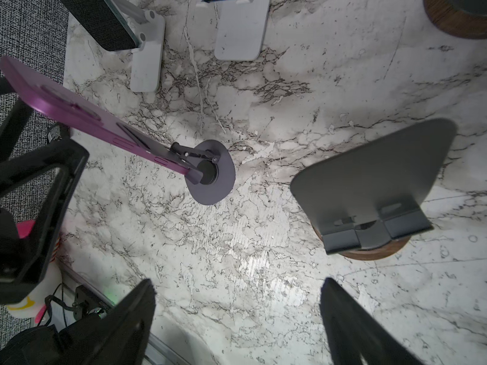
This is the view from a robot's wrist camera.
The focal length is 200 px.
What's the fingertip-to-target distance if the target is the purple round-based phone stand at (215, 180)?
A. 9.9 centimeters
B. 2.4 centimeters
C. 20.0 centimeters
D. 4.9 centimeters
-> C
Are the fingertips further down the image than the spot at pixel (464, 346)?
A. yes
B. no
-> B
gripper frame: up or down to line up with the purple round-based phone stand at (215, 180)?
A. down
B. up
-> A
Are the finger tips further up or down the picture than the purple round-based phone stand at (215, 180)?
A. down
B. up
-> A
